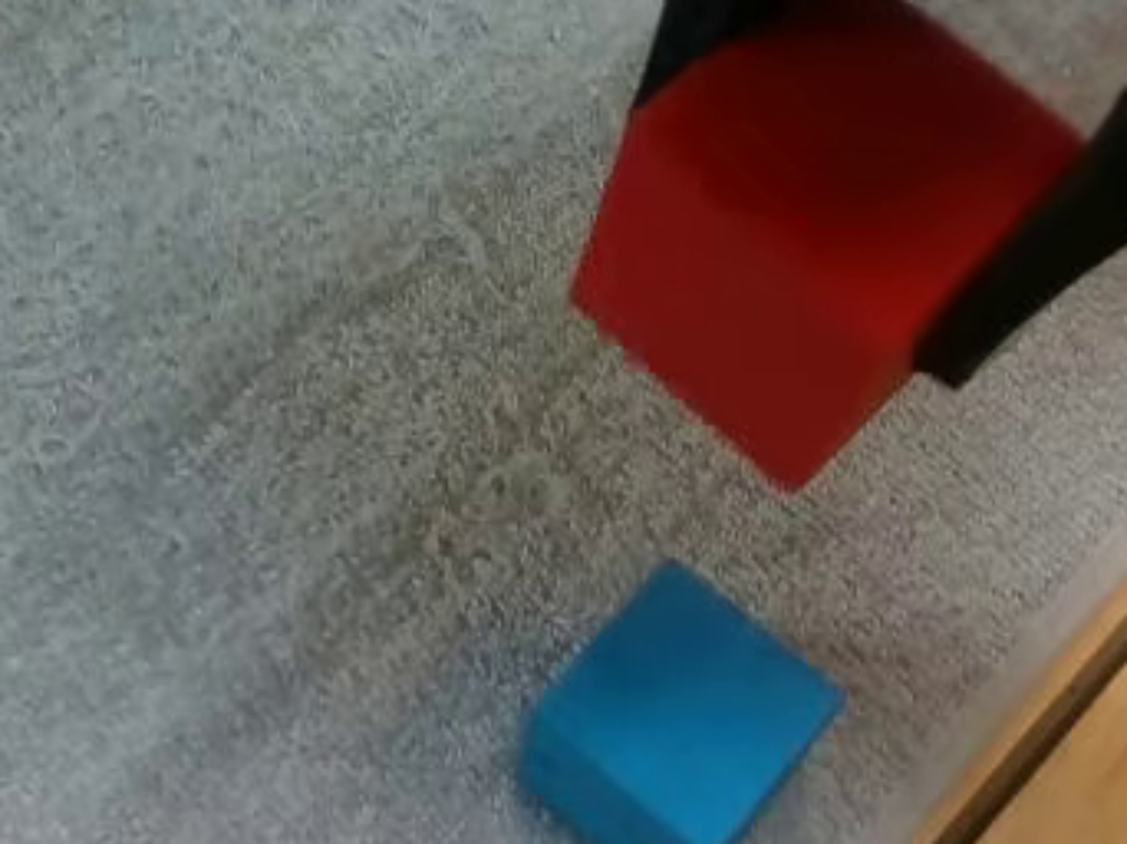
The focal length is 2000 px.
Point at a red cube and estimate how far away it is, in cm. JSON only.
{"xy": [835, 215], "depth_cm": 22.4}
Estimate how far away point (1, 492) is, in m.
0.400
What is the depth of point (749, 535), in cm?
40.1
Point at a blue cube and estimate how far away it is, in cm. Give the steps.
Pixel: (680, 723)
Endpoints: (572, 657), (763, 804)
Apparent size = √((763 - 572)² + (804 - 657)²) = 241 px
True size ≈ 4.0 cm
Distance from the camera = focal length × true size / apparent size = 2000 × 4.0 / 241 = 33.2 cm
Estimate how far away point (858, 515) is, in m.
0.404
